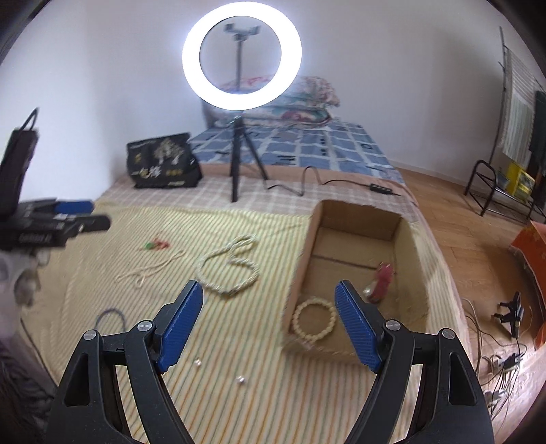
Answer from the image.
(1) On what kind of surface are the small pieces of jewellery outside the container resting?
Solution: They are resting on a pale, striped cloth-like covering.
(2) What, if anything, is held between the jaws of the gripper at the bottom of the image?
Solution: The gripper is not holding anything between its jaws.
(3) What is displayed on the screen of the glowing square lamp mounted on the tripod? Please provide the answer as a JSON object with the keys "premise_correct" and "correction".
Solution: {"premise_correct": false, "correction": "The lamp is ring-shaped rather than square, and it has no visible screen."}
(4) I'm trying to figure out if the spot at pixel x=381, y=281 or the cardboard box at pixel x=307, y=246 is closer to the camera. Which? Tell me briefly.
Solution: Going with the spot at pixel x=381, y=281.
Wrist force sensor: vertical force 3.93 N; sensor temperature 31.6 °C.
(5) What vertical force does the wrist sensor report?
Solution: The wrist sensor reports a vertical force of 3.93 N.
